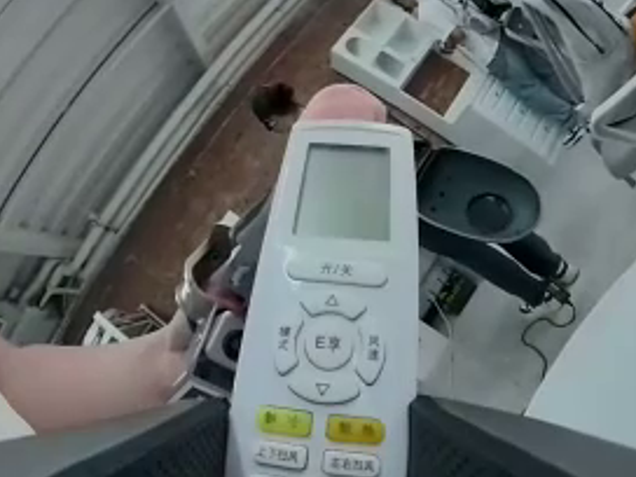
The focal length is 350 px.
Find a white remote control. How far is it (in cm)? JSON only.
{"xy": [328, 368], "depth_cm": 9.4}
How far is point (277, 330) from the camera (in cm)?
9.8
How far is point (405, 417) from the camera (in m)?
0.089
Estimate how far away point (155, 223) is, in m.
2.980
